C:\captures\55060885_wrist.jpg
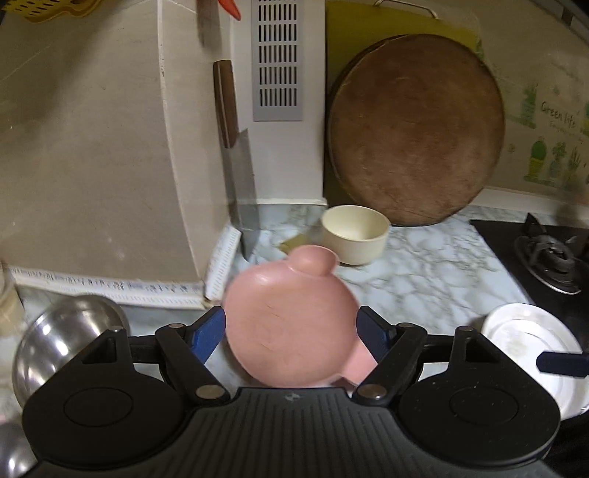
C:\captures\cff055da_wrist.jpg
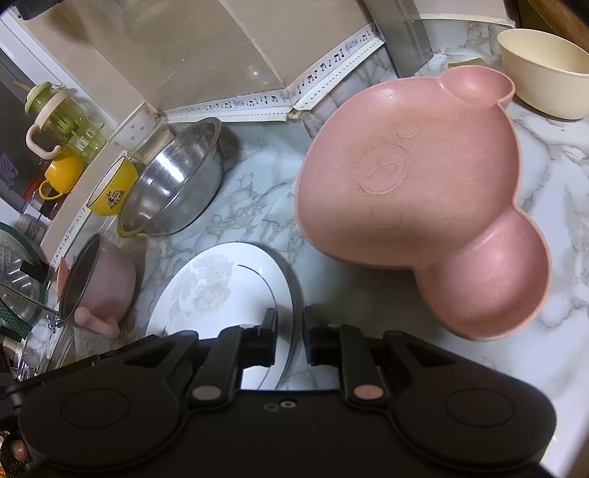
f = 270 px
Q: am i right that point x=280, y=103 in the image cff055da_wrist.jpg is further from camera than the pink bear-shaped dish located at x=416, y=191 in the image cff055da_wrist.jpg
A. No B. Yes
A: B
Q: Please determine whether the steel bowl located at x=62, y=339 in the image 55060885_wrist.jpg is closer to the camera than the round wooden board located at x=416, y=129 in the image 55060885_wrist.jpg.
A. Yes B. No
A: A
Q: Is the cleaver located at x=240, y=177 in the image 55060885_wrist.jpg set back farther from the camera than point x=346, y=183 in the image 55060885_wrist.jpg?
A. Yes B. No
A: B
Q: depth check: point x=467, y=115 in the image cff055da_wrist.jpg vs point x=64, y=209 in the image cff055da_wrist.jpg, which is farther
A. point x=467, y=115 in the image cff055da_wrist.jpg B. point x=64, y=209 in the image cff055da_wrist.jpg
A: B
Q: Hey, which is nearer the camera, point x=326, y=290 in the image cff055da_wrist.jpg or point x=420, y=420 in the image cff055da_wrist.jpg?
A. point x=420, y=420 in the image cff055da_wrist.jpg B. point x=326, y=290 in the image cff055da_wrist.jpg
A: A
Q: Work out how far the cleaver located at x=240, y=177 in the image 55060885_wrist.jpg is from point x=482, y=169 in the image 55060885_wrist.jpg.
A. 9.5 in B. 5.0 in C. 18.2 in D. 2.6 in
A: C
